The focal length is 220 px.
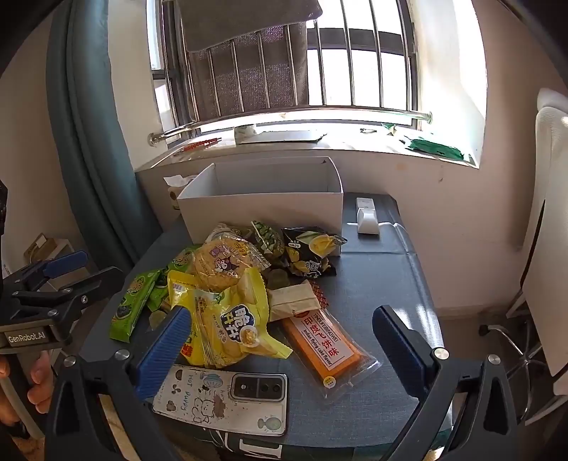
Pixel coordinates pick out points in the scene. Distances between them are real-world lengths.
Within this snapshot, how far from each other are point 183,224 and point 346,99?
0.826 metres

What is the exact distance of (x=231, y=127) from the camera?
109.7 centimetres

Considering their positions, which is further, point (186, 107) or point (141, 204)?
point (186, 107)

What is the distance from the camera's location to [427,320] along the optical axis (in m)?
0.241

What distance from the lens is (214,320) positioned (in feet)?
0.701

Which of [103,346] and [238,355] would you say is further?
[103,346]

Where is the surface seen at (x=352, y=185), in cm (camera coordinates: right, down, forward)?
(18.8, -12.7, 58.0)

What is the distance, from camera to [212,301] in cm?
23.2

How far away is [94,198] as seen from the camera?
56.1cm

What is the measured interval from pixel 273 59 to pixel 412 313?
3.397 feet

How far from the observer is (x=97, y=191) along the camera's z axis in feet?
1.824

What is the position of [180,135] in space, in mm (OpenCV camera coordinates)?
(-589, -555, 1078)

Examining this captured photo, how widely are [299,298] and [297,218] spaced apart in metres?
0.132

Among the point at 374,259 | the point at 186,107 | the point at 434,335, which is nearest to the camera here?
the point at 434,335

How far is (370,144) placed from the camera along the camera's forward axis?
1.905 feet

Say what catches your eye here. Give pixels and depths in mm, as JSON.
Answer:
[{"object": "orange cake packet", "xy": [327, 344], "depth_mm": 229}, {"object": "round cracker pack", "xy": [220, 262], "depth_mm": 282}, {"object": "black packet", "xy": [312, 252], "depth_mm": 301}, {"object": "phone", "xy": [223, 397], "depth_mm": 183}]

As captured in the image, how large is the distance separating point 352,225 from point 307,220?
0.487 ft

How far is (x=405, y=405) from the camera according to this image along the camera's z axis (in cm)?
15.6
